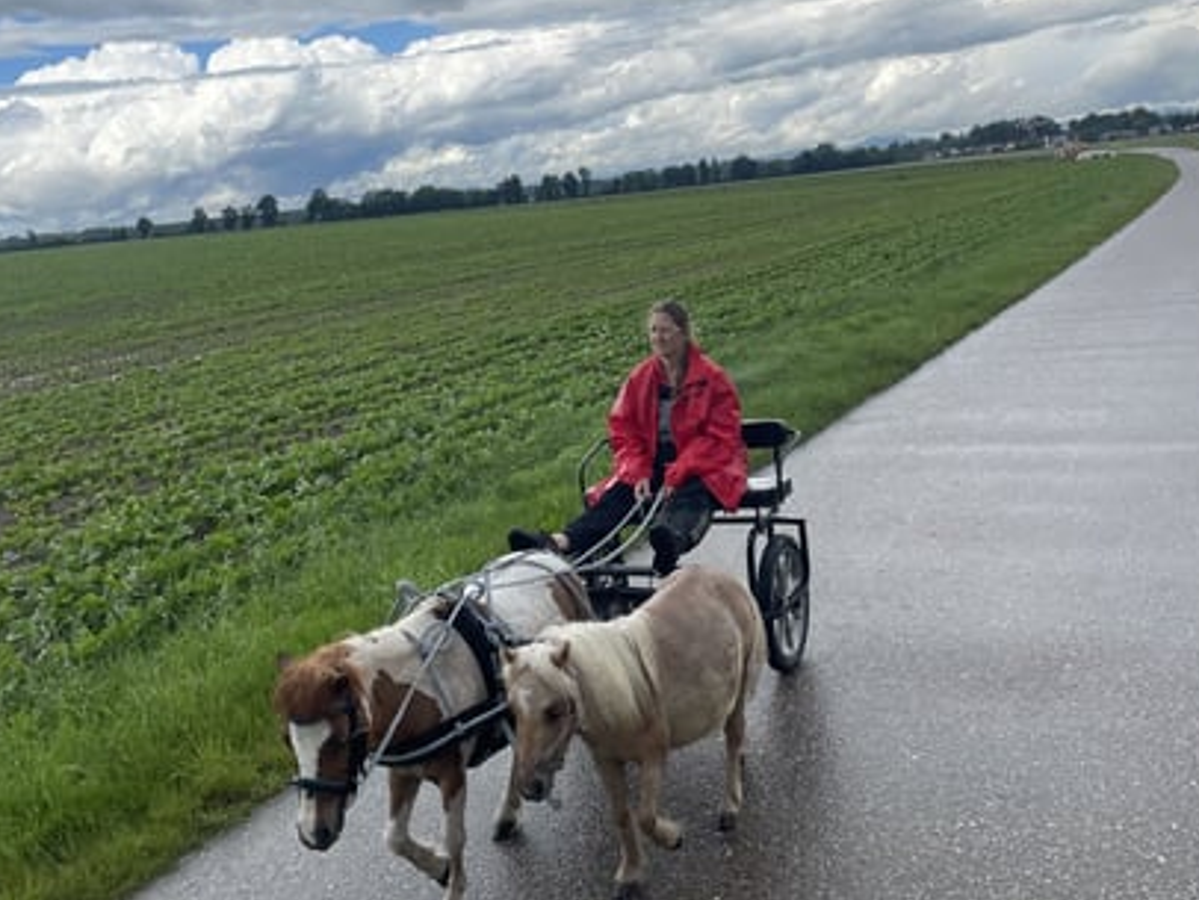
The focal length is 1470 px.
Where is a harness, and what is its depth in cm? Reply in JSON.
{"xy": [456, 727], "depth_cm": 403.2}
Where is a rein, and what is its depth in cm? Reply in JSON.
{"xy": [429, 662], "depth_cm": 403.0}
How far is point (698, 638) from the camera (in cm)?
446.1
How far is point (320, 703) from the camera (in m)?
3.744
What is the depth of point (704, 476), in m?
5.534
